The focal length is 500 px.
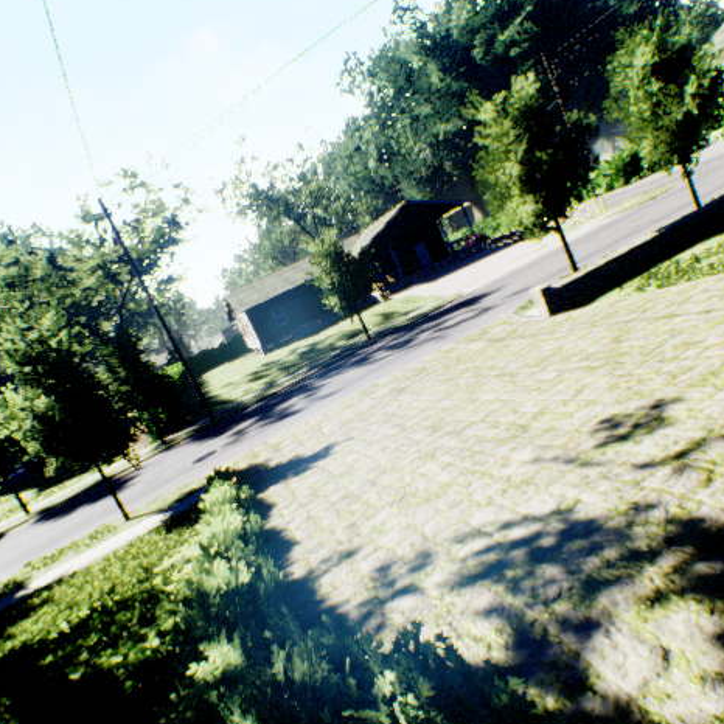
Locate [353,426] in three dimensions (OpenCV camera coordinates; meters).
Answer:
(-0.26, 1.71, 13.06)

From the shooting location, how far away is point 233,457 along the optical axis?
15.7 m

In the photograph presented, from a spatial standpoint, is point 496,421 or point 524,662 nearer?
point 524,662

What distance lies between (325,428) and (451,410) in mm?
5321

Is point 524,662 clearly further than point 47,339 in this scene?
No

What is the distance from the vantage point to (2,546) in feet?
60.6

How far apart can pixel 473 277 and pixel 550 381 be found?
1050 inches

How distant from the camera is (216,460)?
16386 mm

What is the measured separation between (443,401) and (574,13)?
8373 centimetres

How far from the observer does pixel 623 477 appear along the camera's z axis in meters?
4.62

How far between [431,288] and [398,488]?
31272 millimetres

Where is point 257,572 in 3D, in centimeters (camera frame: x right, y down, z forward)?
(-117, 234, 536)

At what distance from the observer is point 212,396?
32.1 m

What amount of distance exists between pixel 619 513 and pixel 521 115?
1603 cm

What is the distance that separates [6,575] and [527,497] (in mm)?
15658

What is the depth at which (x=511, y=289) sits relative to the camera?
23.3m

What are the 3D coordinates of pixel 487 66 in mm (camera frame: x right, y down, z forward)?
(17574, -42347, 74402)

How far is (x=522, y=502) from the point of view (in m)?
4.99

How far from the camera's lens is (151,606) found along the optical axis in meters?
6.03

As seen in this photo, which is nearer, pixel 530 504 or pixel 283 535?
pixel 530 504

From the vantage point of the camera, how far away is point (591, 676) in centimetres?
288

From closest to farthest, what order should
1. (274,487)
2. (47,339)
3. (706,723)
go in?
(706,723), (274,487), (47,339)

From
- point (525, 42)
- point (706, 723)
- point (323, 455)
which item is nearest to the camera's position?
point (706, 723)
